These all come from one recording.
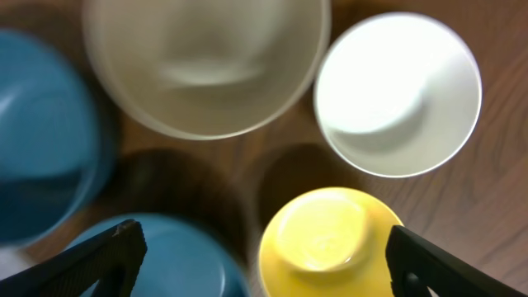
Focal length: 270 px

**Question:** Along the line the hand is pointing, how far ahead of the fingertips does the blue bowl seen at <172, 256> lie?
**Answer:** 4.8 inches.

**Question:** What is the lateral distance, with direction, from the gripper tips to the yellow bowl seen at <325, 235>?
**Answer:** 2.3 inches to the right.

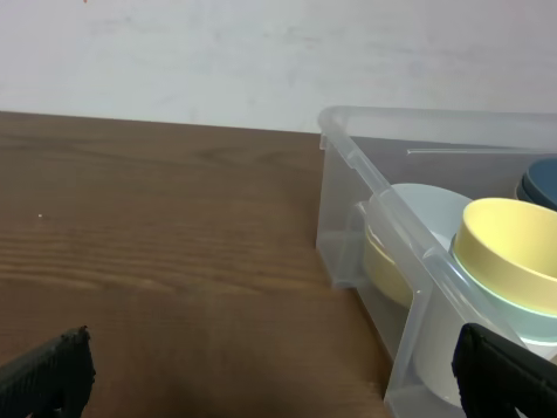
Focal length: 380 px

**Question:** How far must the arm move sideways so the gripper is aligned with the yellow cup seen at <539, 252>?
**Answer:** 6.3 inches to the right.

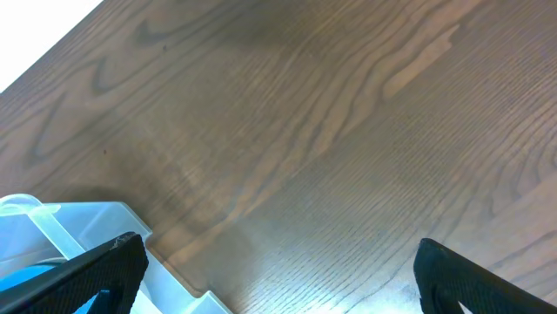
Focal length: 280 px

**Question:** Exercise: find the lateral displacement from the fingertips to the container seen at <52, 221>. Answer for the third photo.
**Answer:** 7.6 inches to the left.

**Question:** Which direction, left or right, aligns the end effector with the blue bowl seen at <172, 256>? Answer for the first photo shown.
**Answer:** Left.

